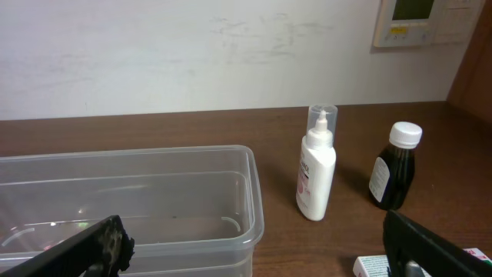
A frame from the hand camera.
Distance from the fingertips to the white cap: 262 mm.
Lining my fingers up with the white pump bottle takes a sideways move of 80 mm to the right.
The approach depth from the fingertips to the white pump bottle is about 163 mm.
